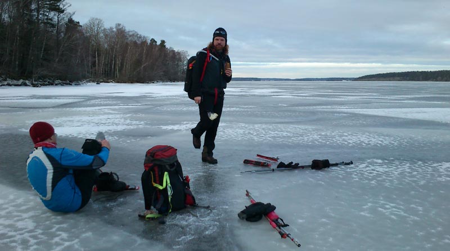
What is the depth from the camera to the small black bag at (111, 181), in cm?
357.8
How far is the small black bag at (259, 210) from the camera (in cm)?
289.6
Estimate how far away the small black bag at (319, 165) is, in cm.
455.1
